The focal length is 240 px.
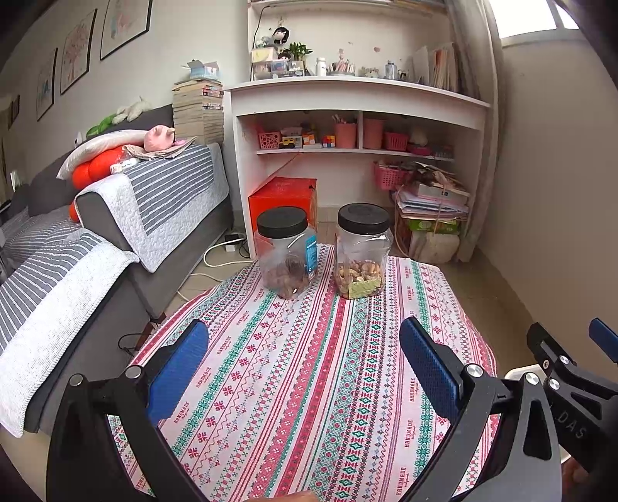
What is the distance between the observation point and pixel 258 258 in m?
0.454

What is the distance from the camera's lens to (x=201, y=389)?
0.968 ft

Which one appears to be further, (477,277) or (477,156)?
(477,277)

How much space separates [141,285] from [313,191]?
0.779 meters

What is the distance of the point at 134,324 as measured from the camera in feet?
1.922

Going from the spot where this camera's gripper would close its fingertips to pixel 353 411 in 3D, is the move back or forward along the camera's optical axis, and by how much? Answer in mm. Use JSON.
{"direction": "forward", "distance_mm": 137}

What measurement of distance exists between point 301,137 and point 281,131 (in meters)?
0.100

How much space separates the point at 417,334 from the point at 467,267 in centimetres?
108.7

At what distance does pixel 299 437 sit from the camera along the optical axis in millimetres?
239

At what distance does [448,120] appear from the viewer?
0.650m

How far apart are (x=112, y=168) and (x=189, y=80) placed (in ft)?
1.858

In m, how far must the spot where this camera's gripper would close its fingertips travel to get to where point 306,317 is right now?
0.303

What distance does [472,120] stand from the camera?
0.626 m

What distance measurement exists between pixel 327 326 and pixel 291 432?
0.202 m

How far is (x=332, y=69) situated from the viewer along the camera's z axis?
841 millimetres

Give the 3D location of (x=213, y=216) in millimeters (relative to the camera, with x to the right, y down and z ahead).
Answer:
(-437, -185, 1070)

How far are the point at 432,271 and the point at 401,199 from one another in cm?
47.6

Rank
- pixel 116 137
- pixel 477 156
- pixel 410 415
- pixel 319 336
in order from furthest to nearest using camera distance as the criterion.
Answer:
pixel 477 156 → pixel 116 137 → pixel 319 336 → pixel 410 415

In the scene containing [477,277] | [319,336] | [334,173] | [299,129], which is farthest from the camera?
[334,173]

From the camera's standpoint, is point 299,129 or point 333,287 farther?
point 299,129

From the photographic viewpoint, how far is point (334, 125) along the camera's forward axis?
0.975 m

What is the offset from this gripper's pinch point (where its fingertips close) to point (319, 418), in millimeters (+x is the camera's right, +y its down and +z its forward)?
(21, 182, 133)

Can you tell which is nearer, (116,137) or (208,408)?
(208,408)

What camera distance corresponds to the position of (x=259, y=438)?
0.774 ft

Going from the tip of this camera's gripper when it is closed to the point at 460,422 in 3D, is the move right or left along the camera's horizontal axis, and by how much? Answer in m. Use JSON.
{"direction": "right", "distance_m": 0.043}

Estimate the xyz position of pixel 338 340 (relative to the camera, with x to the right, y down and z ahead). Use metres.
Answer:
(0.058, 0.142, 0.380)

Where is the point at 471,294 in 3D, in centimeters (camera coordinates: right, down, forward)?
(67.5, 15.8, 77.9)
